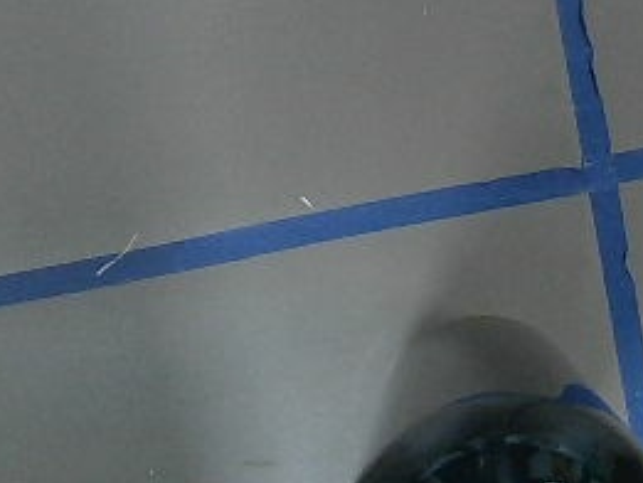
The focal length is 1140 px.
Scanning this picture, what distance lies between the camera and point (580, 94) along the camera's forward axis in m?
0.38

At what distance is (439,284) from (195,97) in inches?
3.95

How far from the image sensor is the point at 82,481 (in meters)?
0.39

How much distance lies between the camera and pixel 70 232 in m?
0.39

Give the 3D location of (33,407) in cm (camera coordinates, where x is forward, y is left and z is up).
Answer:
(39.1, 9.5, -5.6)

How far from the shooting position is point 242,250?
1.263ft

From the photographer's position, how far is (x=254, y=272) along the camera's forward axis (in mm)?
385

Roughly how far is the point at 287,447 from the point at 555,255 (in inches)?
4.37

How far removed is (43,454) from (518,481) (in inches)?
9.18

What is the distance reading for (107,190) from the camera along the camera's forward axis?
1.277 feet

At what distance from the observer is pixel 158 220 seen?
0.39 metres

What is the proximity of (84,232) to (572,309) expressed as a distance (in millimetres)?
163

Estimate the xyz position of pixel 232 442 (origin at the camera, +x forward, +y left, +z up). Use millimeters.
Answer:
(385, 30, -67)

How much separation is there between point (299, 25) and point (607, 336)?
5.68 inches

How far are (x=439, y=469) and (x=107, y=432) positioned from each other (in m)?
0.21

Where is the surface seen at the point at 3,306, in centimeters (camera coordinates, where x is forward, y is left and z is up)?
(39.2, 10.4, -2.2)

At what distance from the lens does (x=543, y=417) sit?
8.28 inches

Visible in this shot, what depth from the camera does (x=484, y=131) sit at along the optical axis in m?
0.38
